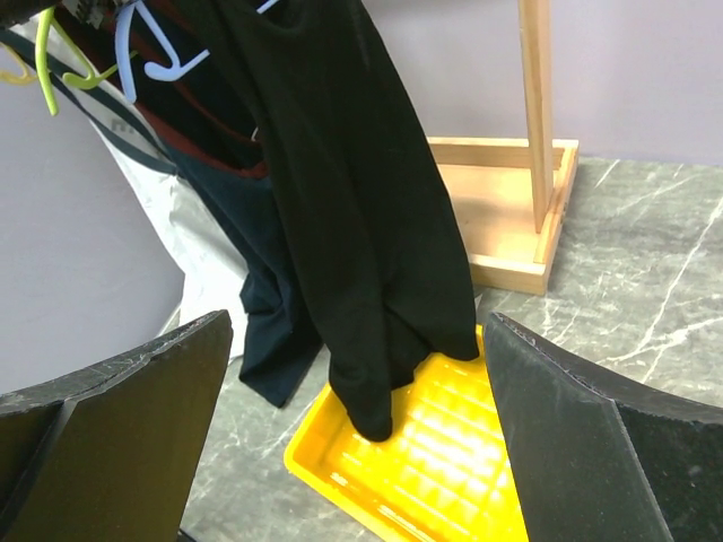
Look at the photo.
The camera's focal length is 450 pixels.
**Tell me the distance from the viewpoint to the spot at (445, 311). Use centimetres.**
53.7cm

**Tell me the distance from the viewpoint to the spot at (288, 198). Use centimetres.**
46.8cm

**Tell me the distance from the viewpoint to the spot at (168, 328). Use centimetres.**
80.7cm

